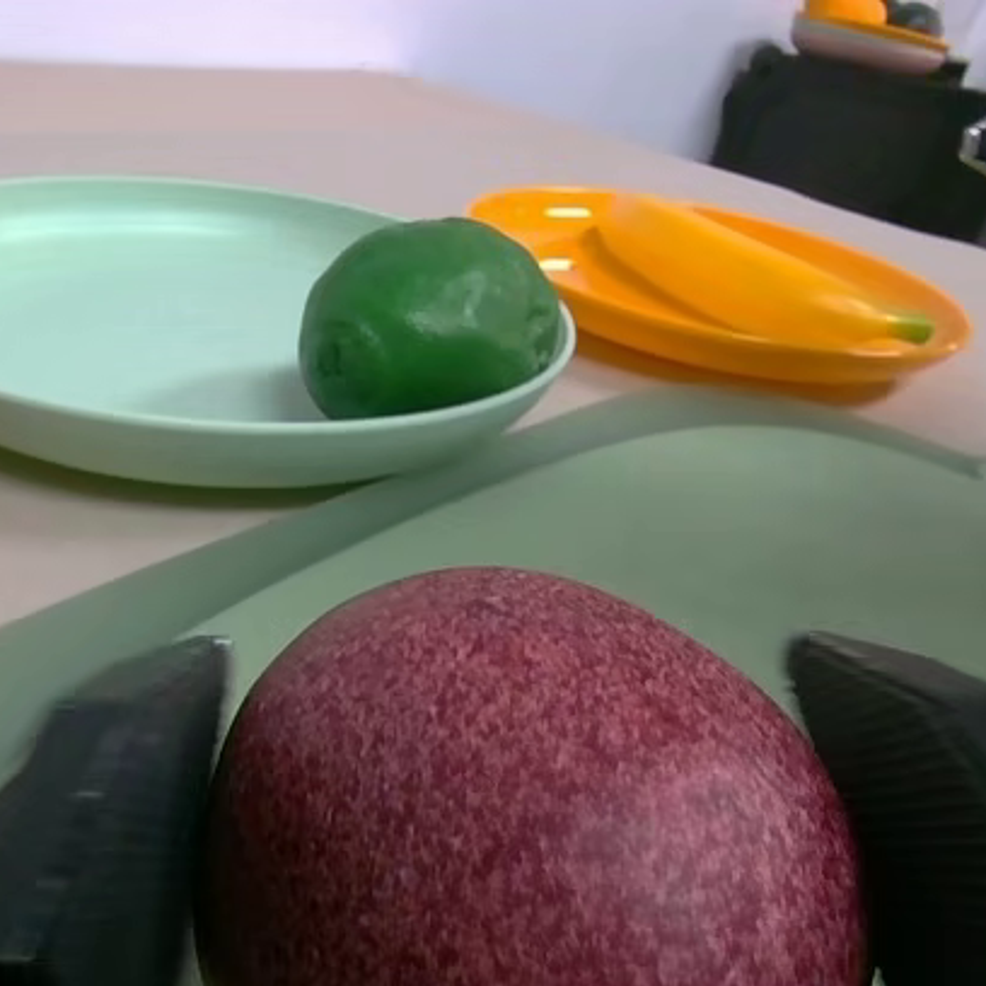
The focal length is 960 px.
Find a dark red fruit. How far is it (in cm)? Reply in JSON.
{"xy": [532, 912], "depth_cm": 6.7}
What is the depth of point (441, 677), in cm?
7.9
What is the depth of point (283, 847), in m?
0.076
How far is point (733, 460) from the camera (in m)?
0.257
